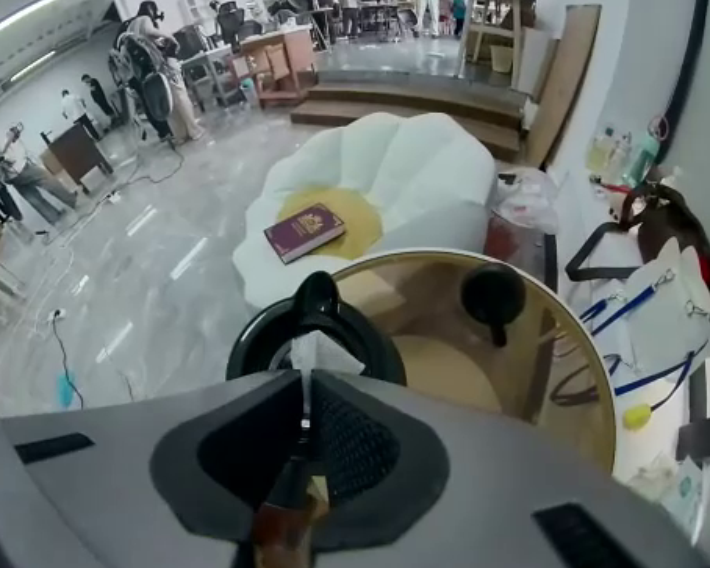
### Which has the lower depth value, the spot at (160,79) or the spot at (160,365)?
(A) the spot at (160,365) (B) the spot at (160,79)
(A)

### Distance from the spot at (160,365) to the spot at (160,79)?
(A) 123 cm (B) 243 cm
(B)

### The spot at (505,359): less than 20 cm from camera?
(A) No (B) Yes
(A)

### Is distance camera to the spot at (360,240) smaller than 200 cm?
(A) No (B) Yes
(B)

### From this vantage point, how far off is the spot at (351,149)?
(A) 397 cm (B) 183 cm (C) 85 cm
(C)

